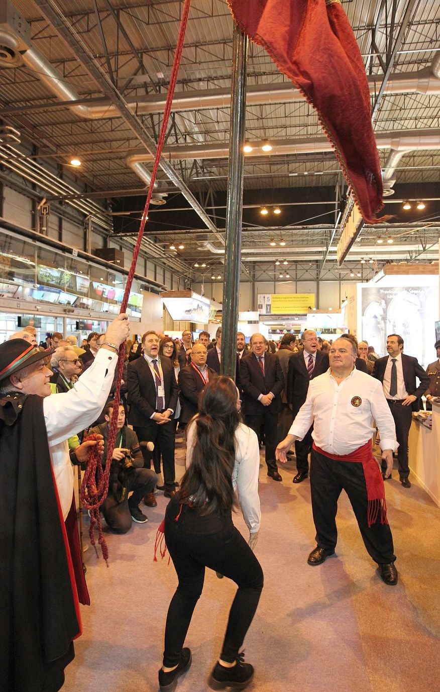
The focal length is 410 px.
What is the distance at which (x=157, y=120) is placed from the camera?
9688 millimetres

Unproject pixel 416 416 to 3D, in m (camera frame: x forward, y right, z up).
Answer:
(4.89, 2.33, -0.84)

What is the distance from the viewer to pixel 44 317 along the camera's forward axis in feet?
36.5

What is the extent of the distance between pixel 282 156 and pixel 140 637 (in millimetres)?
11085

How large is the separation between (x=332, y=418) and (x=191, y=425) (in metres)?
1.36

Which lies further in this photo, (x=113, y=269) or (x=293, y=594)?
(x=113, y=269)

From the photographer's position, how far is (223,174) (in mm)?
12953

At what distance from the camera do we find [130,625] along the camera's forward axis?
2355 mm

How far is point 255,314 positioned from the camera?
1959cm

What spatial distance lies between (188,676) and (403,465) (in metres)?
3.59

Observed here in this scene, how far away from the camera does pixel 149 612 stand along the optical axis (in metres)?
2.47

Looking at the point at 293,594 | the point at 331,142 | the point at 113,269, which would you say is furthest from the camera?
the point at 113,269

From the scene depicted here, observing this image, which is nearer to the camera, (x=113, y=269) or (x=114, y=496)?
(x=114, y=496)

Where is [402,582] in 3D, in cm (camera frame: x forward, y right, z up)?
(279, 123, -160)

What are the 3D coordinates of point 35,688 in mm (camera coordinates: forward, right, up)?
(1341, -602, -1117)

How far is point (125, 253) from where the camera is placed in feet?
67.5

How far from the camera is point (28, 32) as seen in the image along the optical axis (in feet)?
16.5

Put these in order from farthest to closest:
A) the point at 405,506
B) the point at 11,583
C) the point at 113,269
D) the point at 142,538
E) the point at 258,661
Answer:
the point at 113,269, the point at 405,506, the point at 142,538, the point at 258,661, the point at 11,583

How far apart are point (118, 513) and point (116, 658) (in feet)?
4.61

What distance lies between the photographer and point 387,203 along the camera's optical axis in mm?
13961

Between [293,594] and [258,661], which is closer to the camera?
[258,661]

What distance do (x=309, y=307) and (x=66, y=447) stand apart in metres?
20.5

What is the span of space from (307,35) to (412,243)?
18574mm
